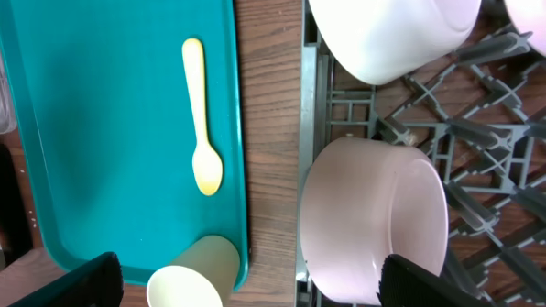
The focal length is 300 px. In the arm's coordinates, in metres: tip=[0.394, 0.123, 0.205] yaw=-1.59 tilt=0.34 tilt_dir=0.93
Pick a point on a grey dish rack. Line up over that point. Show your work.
Grey dish rack: at (497, 144)
Going straight down, the gripper lands at: (295, 178)
Offset right in the picture ≈ 0.112 m
Offset up in the picture ≈ 0.027 m
Picture right, in the arm's axes = (cos(yaw), sin(yaw)) = (cos(-1.59), sin(-1.59)) = (-0.019, -1.000)
Picture up, in the arm's axes = (-sin(yaw), cos(yaw)) = (1.000, -0.019)
Move = offset right · picture right + offset up · picture up = 0.112 · (-0.019, -1.000) + 0.027 · (1.000, -0.019) = (0.025, -0.113) m
Goal = tip + move = (0.394, 0.123) + (0.025, -0.113) = (0.419, 0.010) m
Distance to move = √(0.025² + (-0.113)²) = 0.116 m
Lined up already (within 0.02 m)? 0.116 ≥ 0.02, so no
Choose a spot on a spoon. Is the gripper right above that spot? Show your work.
Spoon: at (207, 162)
Going straight down, the gripper lands at: (295, 178)
Offset right in the picture ≈ -0.104 m
Offset up in the picture ≈ -0.019 m, after correcting for the viewing angle (in raw pixels, the point is above the landing spot)
Picture right, in the arm's axes = (cos(yaw), sin(yaw)) = (cos(-1.59), sin(-1.59)) = (-0.019, -1.000)
Picture up, in the arm's axes = (-sin(yaw), cos(yaw)) = (1.000, -0.019)
Move = offset right · picture right + offset up · picture up = -0.104 · (-0.019, -1.000) + (-0.019) · (1.000, -0.019) = (-0.017, 0.104) m
Goal = tip + move = (0.394, 0.123) + (-0.017, 0.104) = (0.377, 0.227) m
Distance to move = √((-0.017)² + 0.104²) = 0.105 m
Lined up (within 0.02 m)? 0.105 ≥ 0.02, so no
